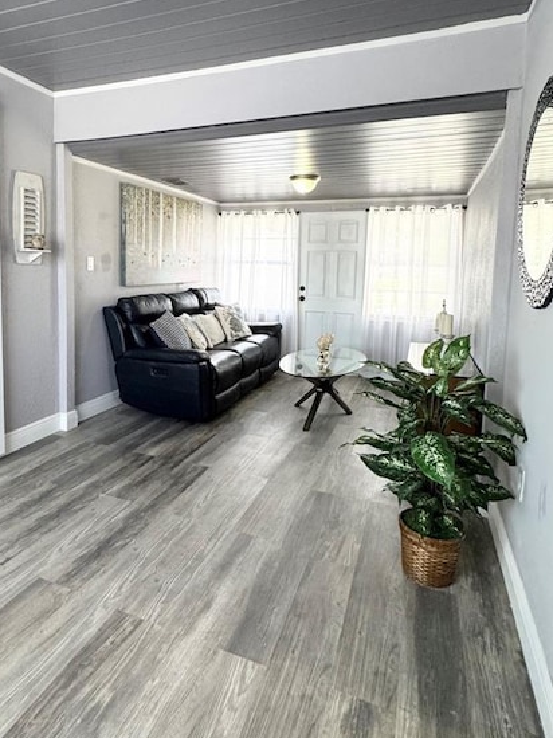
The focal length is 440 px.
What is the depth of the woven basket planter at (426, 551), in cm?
172.4
